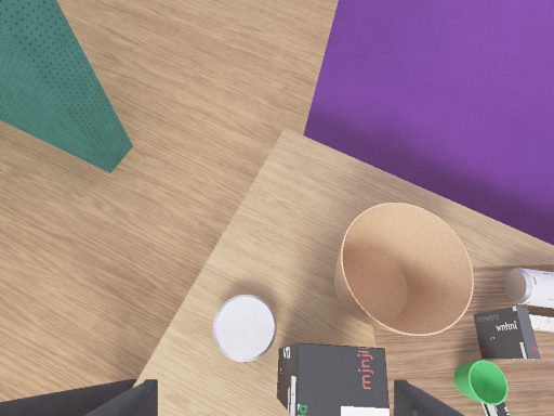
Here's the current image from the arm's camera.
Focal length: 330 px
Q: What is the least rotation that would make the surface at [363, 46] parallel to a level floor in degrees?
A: 90 degrees
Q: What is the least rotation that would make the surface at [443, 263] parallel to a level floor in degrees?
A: 80 degrees
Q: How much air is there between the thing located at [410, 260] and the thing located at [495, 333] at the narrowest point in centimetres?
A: 8.3 cm
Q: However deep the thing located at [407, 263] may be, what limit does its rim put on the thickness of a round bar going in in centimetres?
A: 15.8 cm
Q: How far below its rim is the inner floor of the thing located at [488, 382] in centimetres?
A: 3.6 cm
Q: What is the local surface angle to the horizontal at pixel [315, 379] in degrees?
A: 0 degrees
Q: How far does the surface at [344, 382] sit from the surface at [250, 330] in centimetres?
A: 17.9 cm
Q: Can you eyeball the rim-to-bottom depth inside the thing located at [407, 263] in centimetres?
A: 12.4 cm
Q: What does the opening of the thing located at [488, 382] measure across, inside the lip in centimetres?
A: 4.8 cm
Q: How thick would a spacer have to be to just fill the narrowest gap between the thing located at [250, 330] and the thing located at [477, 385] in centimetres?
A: 25.3 cm
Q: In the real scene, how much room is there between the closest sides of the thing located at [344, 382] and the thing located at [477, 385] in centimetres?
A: 16.3 cm
